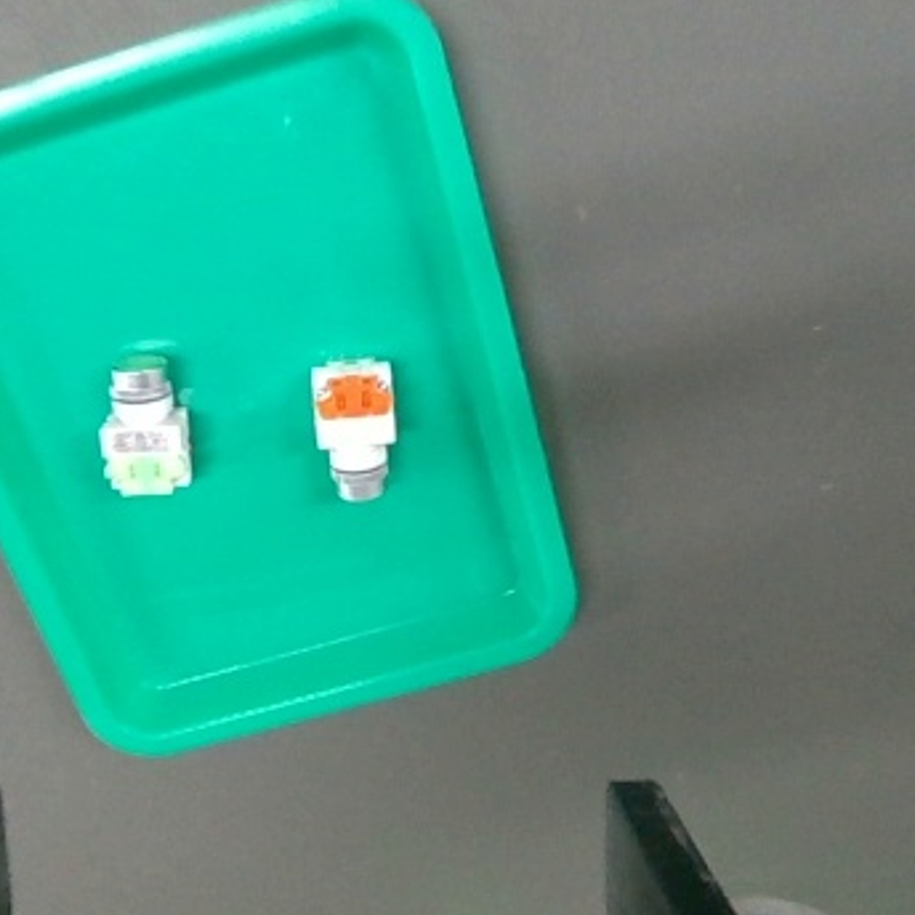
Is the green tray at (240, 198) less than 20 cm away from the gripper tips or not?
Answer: no
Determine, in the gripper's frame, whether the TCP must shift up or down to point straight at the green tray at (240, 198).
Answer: up
